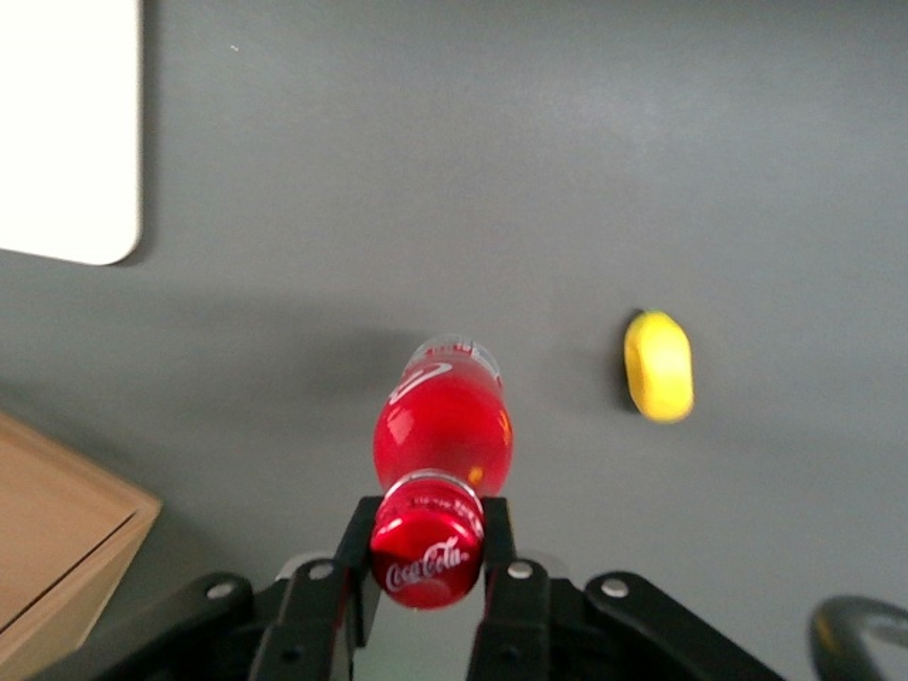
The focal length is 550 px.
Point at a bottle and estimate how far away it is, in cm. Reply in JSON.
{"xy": [443, 446], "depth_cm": 17.5}
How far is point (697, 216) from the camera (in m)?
0.411
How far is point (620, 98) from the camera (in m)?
0.390
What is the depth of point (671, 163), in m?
0.401
